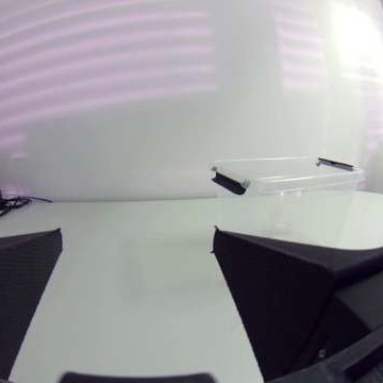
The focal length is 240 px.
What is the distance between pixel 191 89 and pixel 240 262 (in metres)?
0.749

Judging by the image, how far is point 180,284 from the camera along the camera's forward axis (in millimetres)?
377

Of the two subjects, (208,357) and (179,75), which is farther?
(179,75)

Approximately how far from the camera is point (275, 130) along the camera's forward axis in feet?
2.753

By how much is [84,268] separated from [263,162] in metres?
0.417

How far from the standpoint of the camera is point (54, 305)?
0.289 m

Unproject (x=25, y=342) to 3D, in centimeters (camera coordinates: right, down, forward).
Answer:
(-19.2, 19.9, 20.6)

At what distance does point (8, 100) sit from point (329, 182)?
0.948 metres

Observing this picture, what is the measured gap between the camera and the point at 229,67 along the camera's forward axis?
2.457 ft

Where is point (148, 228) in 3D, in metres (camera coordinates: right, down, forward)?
(-0.105, 0.092, 0.587)

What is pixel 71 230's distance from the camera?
21.45 inches

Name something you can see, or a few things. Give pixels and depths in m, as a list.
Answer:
- container [291,191]: 0.322 m

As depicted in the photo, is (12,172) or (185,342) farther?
(12,172)

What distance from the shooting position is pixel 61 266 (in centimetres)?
38.7

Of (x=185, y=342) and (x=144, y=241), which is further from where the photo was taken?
(x=144, y=241)

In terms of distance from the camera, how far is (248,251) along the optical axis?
0.269 feet

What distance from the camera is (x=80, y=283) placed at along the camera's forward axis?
0.352m

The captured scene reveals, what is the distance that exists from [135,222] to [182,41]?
0.599 meters
